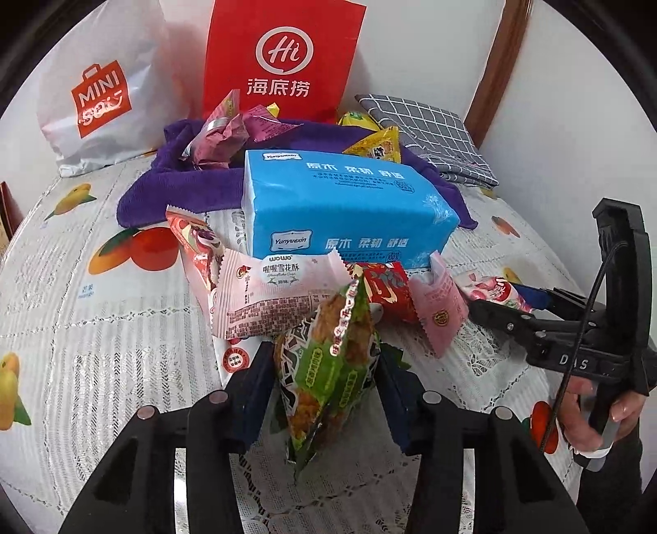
From the viewpoint of this photo, the point at (308, 224) is 139mm away.
Comparing how far the point at (450, 240) and the pink wowo packet at (279, 296) are from the camera, the nearer is the pink wowo packet at (279, 296).
The point at (335, 464) appears at a camera distance of 95mm.
Judging by eye, the point at (282, 488) is 83mm from the camera.
In terms of distance to the camera, between the green snack packet at (324, 394) and the red packet at (386, 291) the larger belongs to the red packet.
A string stretched from the pink wowo packet at (279, 296) to the blue tissue pack at (340, 205) would measure 62mm.
The depth at the blue tissue pack at (340, 205) is 138mm.
